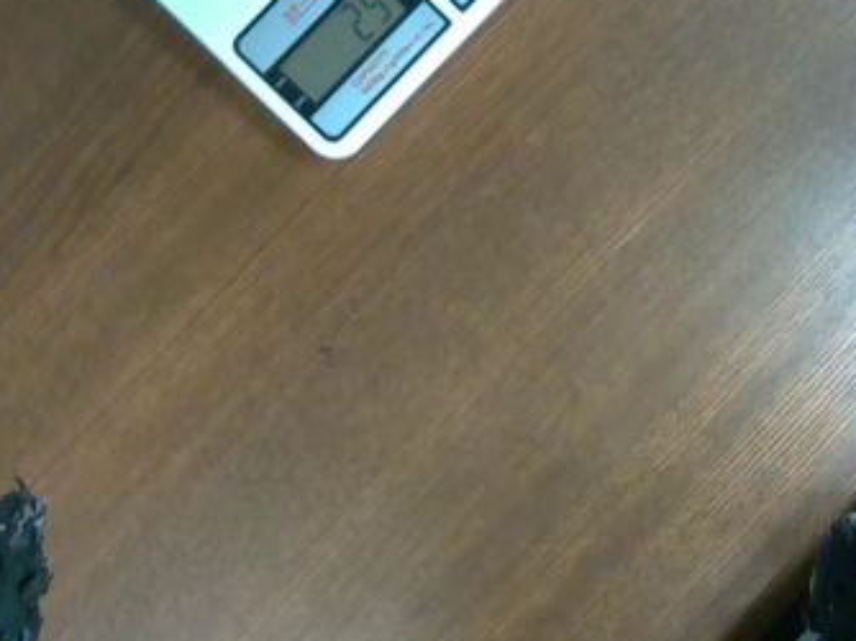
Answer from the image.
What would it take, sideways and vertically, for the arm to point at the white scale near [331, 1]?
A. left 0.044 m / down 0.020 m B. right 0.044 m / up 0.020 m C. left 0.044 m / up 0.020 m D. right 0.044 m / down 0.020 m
C
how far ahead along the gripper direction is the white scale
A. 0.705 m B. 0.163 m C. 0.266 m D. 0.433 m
C
